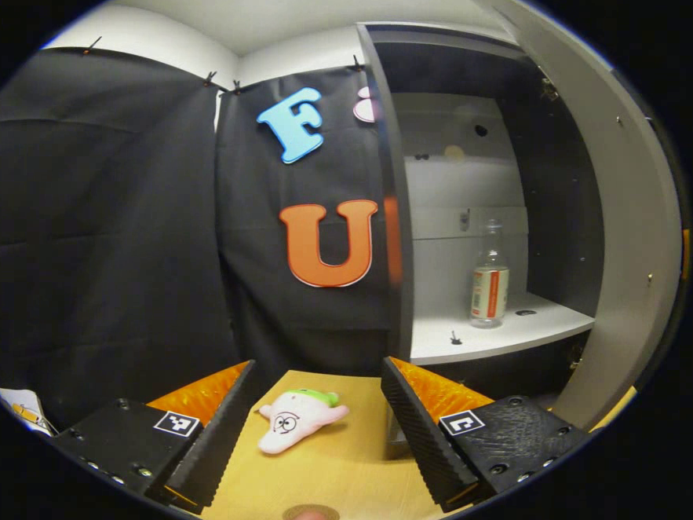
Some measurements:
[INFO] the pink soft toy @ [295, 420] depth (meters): 0.434
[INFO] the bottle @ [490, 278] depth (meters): 0.355
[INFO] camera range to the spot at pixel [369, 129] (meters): 0.739
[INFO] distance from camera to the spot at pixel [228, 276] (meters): 0.838
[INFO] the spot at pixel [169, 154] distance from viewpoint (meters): 0.612
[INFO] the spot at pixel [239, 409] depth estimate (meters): 0.097
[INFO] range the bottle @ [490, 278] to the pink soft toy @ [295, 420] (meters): 0.499
